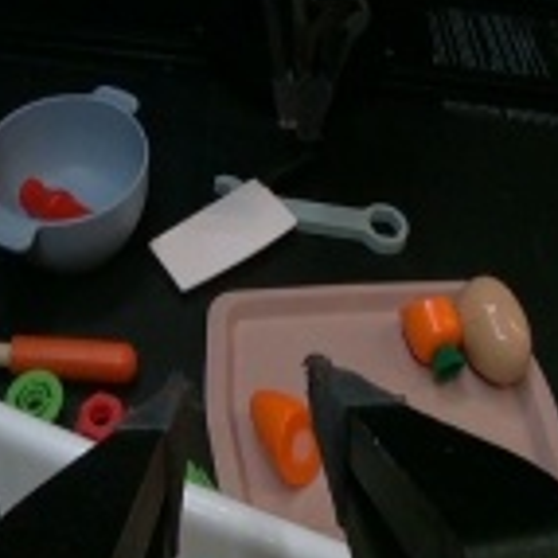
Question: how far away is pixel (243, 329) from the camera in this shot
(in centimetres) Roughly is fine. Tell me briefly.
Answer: In camera coordinates, pixel (243, 329) has a depth of 44 centimetres.

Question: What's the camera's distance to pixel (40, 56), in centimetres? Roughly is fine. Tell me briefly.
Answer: The distance between the lens and pixel (40, 56) is 63 centimetres.

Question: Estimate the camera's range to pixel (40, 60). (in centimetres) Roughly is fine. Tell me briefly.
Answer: The estimated depth of pixel (40, 60) from the camera is 63 centimetres.

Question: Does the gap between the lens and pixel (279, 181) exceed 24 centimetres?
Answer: Yes

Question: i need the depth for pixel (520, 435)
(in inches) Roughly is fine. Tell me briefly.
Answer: Pixel (520, 435) sits 16 inches from the camera.

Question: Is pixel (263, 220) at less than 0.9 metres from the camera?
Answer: Yes

